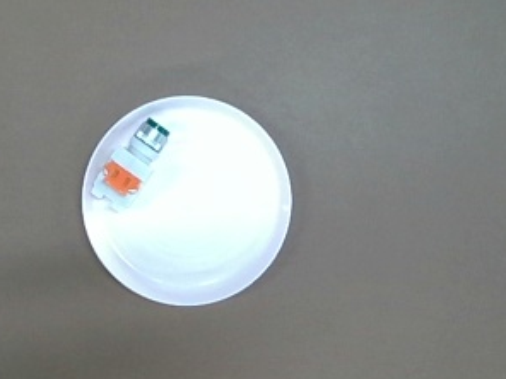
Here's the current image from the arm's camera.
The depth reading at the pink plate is 59.4 centimeters.
